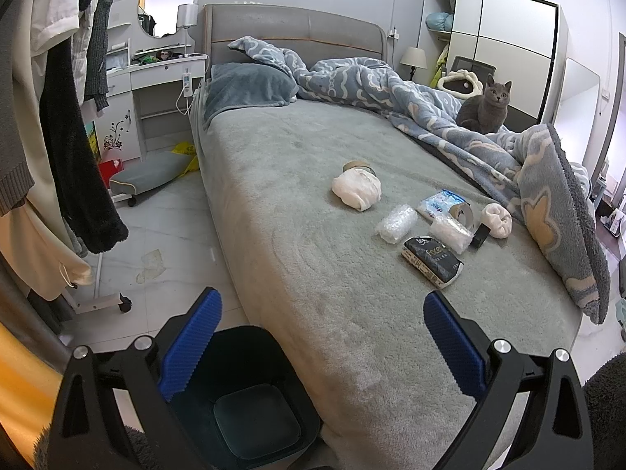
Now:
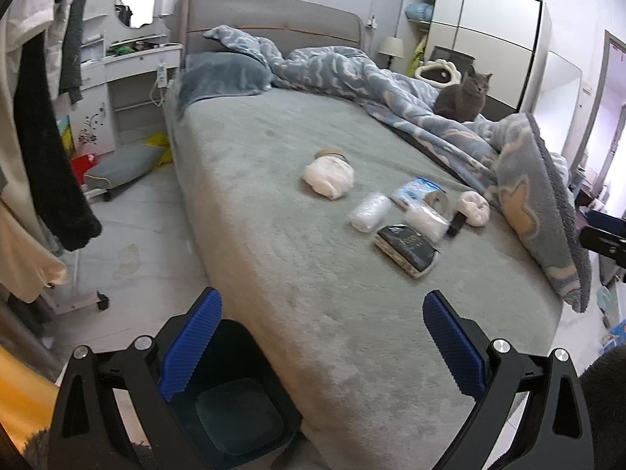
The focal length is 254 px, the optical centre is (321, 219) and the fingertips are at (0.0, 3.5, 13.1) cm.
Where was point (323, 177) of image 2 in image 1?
[351, 189]
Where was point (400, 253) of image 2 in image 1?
[426, 264]
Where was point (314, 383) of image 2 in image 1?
[339, 388]
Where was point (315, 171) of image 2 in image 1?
[343, 183]
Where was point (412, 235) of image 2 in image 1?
[437, 247]
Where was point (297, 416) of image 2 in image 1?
[317, 421]
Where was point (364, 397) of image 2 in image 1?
[387, 403]
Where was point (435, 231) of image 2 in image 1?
[460, 242]
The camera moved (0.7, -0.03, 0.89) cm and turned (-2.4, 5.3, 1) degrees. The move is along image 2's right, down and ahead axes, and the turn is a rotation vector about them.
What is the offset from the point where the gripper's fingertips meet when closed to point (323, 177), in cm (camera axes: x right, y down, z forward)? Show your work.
In image 1: (351, 189)
Lens distortion: small
With the camera's turn undone = (351, 189) rotated by (2.4, -5.3, -1) degrees = (327, 178)
Parallax in x = 327 − 323 = 4 px, too small to triangulate
Estimated depth ≈ 36.5 cm
Right of the camera = (x − centre x) × depth ÷ focal length = (323 − 321) × 36.5 ÷ 254 = 0.3 cm
Down from the camera = (y − centre y) × depth ÷ focal length = (177 − 219) × 36.5 ÷ 254 = -6.0 cm
From the fingertips = (right, down, depth) − fingertips = (0.3, -6.0, 36.5) − (0.0, 3.5, 13.1) = (0.3, -9.5, 23.4) cm
If I closed now, would that point be between the fingertips? no
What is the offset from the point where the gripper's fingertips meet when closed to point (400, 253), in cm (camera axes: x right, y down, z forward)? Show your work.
In image 1: (426, 264)
Lens distortion: small
With the camera's turn undone = (426, 264) rotated by (2.4, -5.3, -1) degrees = (400, 250)
Parallax in y = 250 − 253 = -3 px, too small to triangulate
Estimated depth ≈ 27.1 cm
Right of the camera ≈ 8.8 cm
Down from the camera ≈ 3.7 cm
From the fingertips = (right, down, depth) − fingertips = (8.8, 3.7, 27.1) − (0.0, 3.5, 13.1) = (8.8, 0.2, 14.0) cm
If I closed now, would that point be between the fingertips? no
